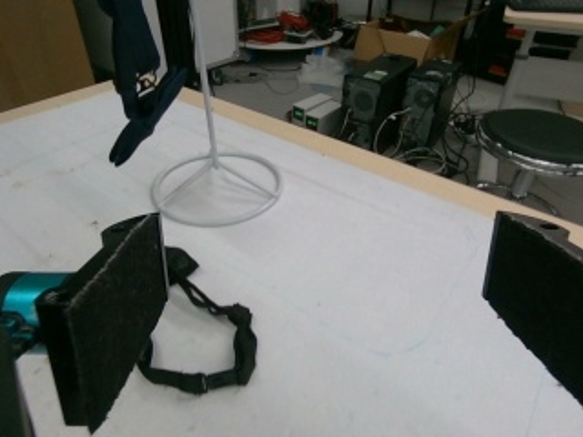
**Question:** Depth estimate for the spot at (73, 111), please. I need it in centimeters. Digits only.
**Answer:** 57.5

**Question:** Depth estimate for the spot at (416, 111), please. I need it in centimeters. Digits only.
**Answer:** 172.5

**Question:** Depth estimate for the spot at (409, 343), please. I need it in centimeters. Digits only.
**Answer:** 27.4

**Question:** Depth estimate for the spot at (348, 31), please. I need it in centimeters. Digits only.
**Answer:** 313.7

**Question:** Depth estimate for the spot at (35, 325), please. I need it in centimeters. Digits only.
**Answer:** 6.7

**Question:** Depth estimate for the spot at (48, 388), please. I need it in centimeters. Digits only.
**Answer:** 24.2

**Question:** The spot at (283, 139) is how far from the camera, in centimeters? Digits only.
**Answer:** 53.0

